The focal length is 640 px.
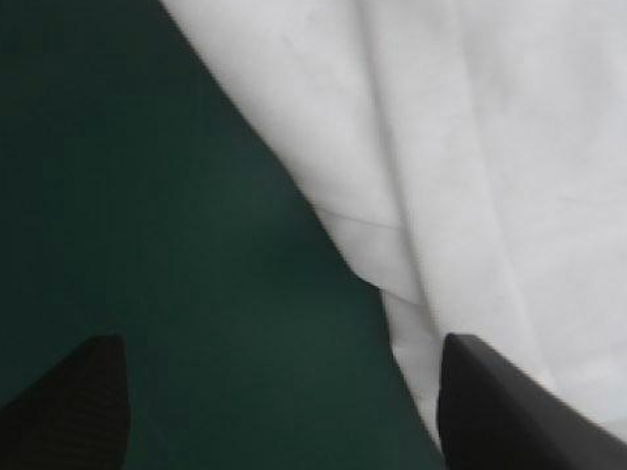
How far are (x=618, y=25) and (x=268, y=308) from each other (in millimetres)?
144

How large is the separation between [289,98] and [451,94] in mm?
53

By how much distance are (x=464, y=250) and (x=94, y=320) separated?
131 mm

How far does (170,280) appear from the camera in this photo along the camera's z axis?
0.738 ft

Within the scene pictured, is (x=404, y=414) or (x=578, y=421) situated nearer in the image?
(x=578, y=421)

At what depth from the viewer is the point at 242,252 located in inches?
8.77

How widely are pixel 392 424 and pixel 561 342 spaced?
62 mm

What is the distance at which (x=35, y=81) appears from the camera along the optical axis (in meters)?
0.218

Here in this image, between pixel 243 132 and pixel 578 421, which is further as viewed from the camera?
pixel 243 132

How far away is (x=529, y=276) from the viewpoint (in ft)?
0.718

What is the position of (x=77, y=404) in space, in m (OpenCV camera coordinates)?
(-0.035, 0.025, 0.094)

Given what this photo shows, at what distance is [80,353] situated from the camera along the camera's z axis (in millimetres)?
108

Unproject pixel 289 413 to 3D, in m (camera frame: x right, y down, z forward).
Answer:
(-0.009, 0.063, 0.229)

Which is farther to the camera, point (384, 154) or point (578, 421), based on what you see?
point (384, 154)

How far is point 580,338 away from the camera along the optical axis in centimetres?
22.0

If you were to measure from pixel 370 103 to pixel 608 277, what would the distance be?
95mm

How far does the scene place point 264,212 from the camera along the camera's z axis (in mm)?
221

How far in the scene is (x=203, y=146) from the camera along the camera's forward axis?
21.8cm

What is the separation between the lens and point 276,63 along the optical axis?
207 millimetres

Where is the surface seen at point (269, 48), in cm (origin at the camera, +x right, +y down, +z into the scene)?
(-1.4, -6.0, 20.7)
